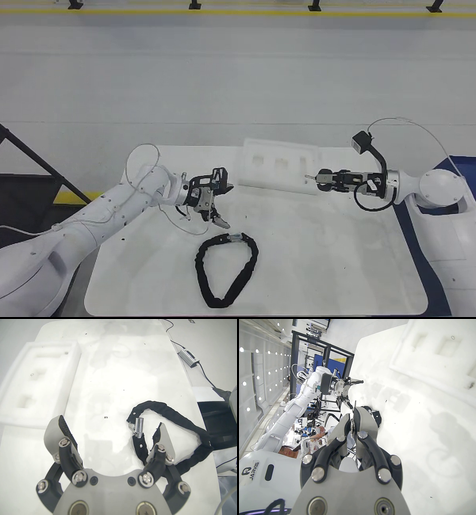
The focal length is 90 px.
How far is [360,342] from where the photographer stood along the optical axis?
2.005ft

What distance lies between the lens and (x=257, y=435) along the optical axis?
389.7 centimetres

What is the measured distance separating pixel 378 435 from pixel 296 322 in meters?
6.798

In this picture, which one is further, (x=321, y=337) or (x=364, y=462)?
(x=321, y=337)

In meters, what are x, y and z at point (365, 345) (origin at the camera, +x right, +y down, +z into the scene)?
(0.071, -0.447, 0.555)

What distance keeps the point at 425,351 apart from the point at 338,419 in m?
1.133

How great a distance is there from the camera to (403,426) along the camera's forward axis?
1.049 feet

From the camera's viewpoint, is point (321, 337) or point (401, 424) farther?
point (321, 337)

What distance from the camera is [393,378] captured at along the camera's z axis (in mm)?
367

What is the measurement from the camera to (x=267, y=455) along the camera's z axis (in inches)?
14.36

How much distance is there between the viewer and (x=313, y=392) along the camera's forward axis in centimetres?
47.9

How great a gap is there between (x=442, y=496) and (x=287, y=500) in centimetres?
49.8

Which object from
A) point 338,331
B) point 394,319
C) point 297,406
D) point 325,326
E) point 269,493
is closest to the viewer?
point 269,493

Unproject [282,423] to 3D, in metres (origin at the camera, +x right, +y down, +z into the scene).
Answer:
(-0.421, 0.054, 0.507)

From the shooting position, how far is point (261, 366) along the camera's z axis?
12.245 feet

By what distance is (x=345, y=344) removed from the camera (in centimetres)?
241.2

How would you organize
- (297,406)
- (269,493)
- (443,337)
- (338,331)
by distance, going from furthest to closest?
(338,331), (297,406), (269,493), (443,337)

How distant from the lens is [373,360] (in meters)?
0.484

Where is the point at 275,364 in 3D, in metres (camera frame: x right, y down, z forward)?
(-4.314, -2.730, 4.532)

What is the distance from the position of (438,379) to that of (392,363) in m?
0.172

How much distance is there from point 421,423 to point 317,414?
477.3cm

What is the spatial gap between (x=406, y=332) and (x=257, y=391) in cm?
600.5

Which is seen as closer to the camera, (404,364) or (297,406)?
(404,364)
